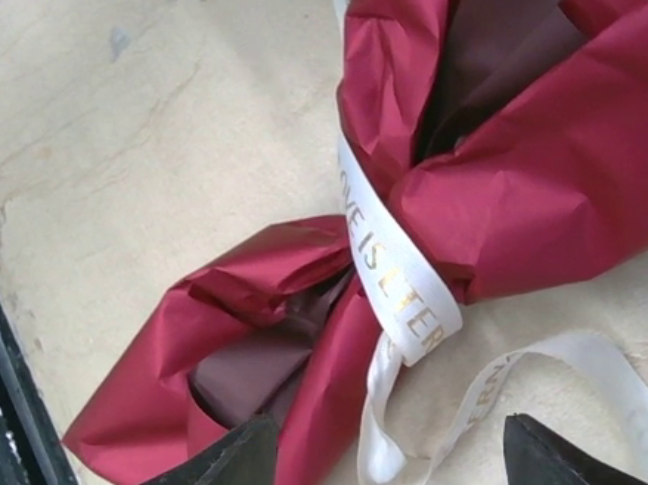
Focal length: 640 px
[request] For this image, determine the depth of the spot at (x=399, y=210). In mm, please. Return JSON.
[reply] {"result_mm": 213}
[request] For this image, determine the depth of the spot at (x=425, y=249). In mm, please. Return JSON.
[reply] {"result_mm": 211}
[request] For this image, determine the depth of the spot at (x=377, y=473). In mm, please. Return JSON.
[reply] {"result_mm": 239}
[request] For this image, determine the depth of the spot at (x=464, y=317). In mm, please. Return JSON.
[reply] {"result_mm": 252}
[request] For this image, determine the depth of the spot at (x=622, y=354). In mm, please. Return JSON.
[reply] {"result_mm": 218}
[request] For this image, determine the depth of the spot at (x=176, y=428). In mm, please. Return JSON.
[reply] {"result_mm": 267}
